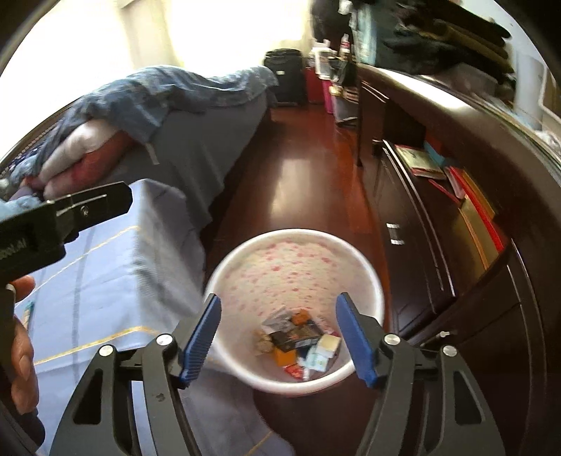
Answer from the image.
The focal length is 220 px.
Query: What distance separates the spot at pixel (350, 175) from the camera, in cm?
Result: about 114.4 cm
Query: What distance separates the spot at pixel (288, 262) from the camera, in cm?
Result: about 36.1 cm
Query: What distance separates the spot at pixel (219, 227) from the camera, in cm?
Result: about 97.2 cm
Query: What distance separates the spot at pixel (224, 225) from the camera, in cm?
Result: about 97.5 cm
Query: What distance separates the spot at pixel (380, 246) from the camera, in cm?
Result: about 79.7 cm
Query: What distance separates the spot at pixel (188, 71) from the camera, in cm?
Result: about 54.3 cm
